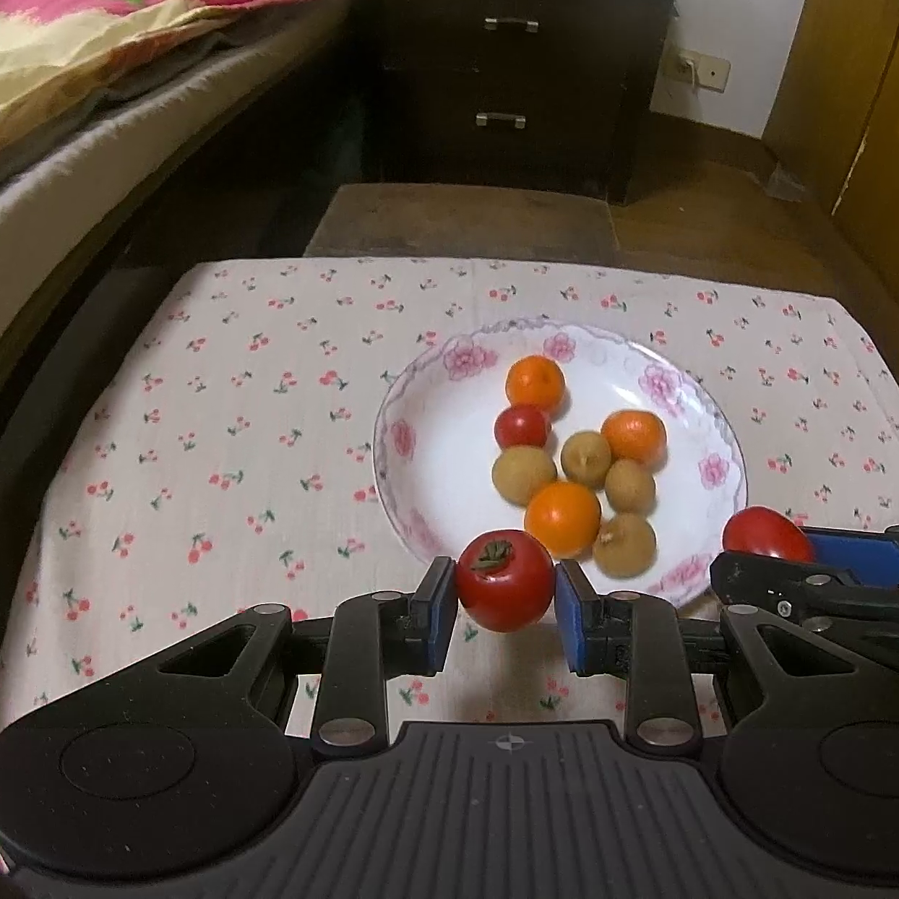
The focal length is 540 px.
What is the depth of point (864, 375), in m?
0.367
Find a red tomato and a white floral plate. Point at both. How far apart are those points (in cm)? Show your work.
Red tomato: pixel (504, 574), depth ≈ 14.3 cm
White floral plate: pixel (436, 450), depth ≈ 27.4 cm
Offset in the image plane ≈ 4.8 cm
Depth offset = 27.4 - 14.3 = 13.1 cm
Straight-line distance = √(offset in the image plane² + depth offset²) = √(4.8² + 13.1²) = 14.0 cm
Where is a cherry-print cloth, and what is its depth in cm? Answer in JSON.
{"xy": [215, 483], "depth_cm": 25.6}
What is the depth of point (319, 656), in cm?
9.5
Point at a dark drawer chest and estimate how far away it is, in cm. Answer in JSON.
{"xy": [509, 71], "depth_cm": 81.1}
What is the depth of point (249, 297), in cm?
35.6
